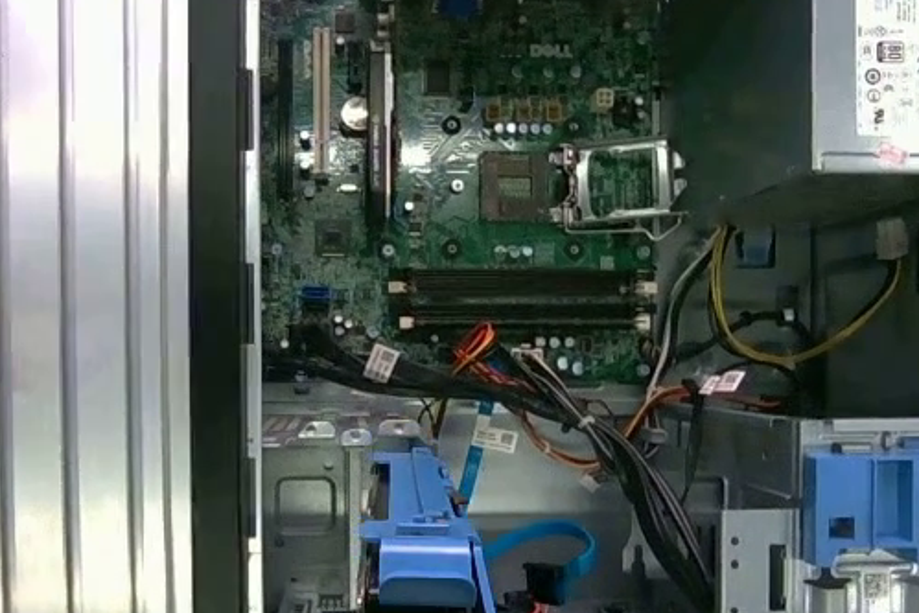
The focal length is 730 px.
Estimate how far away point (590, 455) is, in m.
0.457
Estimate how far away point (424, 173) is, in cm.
44.0
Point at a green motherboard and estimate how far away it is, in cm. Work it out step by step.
Position in the image: (463, 242)
Edge pixels: (453, 340), (460, 16)
Apparent size = sqrt((460 - 453)^2 + (340 - 16)^2) = 324 px
Real size ≈ 19.6 cm
Distance = focal length * real size / apparent size = 730 * 19.6 / 324 = 44.2 cm
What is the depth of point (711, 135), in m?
0.390
